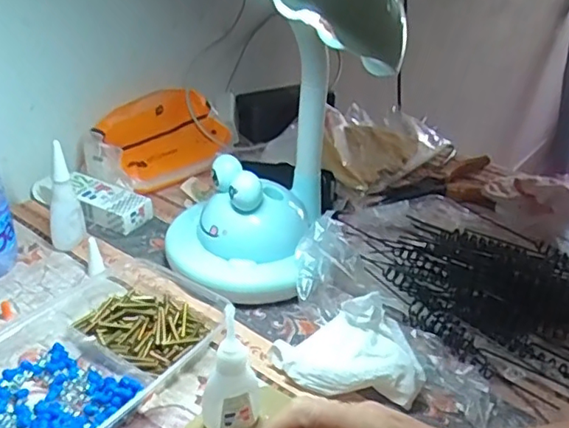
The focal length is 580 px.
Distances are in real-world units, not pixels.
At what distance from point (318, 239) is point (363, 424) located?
0.200 meters

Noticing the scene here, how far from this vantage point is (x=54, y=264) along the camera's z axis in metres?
0.512

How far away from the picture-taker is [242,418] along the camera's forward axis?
1.164ft

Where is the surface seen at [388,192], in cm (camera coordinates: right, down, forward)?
(11.2, -2.3, 63.0)

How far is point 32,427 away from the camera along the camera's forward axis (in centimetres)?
34.9

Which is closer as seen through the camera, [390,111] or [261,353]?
[261,353]

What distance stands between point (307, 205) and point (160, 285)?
14.4 cm

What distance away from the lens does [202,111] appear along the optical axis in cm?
68.7

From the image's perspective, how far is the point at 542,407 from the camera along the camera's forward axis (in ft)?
1.287

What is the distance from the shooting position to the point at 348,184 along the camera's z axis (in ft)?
2.135

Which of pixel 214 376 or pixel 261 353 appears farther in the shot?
pixel 261 353

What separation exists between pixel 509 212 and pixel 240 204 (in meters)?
0.308

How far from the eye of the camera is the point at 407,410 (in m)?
0.388

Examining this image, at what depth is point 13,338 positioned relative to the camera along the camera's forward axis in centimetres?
42.4

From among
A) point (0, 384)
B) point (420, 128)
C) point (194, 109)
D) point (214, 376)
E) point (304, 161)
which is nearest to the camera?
point (214, 376)

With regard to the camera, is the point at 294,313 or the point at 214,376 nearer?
the point at 214,376

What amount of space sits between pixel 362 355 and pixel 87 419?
0.590 ft

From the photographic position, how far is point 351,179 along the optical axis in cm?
65.1

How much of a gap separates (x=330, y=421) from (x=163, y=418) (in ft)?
0.482

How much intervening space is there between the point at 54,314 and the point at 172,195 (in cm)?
20.7

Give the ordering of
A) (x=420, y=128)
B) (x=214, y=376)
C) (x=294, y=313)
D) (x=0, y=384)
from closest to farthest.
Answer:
1. (x=214, y=376)
2. (x=0, y=384)
3. (x=294, y=313)
4. (x=420, y=128)

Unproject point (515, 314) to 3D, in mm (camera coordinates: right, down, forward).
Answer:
(187, 81, 472)

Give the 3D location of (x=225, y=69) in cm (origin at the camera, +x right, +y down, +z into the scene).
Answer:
(-7.7, -18.8, 76.0)
